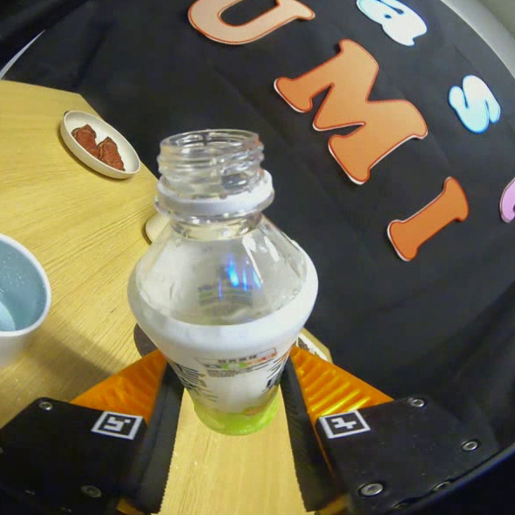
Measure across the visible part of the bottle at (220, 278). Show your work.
Physical span ≈ 5.8 cm
Opposite edges: (140, 260), (315, 300)
Span in the image = √((315 - 140)² + (300 - 260)²) = 180 px
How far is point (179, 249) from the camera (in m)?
0.08
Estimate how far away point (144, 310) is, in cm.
8.2
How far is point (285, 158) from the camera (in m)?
0.66
